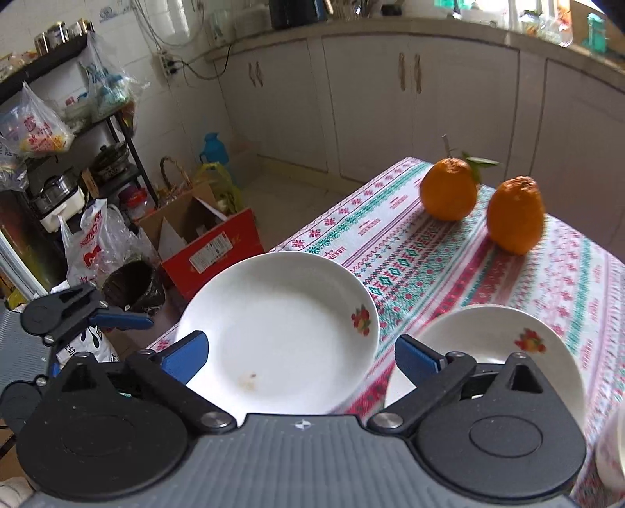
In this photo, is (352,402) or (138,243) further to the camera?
(138,243)

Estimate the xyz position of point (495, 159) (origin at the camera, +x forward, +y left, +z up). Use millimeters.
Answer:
(773, -645, 364)

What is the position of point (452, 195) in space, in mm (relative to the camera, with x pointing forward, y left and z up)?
(313, -182, 88)

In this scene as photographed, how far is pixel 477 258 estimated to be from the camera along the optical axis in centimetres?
30.0

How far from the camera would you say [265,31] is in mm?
1087

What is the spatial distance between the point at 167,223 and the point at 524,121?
1228mm

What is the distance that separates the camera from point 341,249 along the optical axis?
34.5 centimetres

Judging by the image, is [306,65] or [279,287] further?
[306,65]

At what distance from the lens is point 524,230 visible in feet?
0.840

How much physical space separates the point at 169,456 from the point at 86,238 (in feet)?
4.059

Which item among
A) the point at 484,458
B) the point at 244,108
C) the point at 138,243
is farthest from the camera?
the point at 244,108

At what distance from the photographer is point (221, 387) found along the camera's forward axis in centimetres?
23.6

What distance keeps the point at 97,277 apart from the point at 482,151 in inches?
57.65

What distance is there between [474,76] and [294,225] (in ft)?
3.255

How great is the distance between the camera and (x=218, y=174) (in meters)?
1.210

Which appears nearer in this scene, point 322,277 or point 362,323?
point 362,323

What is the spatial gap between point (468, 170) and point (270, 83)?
1.302 meters

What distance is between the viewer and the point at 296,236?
37.9 centimetres

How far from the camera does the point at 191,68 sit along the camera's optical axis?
1.318m

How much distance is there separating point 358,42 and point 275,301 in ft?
3.397

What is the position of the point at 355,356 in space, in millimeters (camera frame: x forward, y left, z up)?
(234, -44, -74)

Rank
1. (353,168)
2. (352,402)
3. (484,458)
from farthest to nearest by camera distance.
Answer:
1. (353,168)
2. (352,402)
3. (484,458)

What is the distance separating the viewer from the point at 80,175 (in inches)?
39.78
